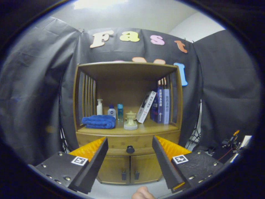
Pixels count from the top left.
Question: In this picture, how far from the camera is the wooden cabinet at <128, 163>?
Answer: About 366 millimeters.

Question: How much farther off is the point at <205, 103> than the countertop at <150, 127>?
Answer: About 428 millimeters.

Question: So how far is the countertop at <150, 127> from the cream ceramic jar at <130, 121>?
Answer: About 124 millimeters.

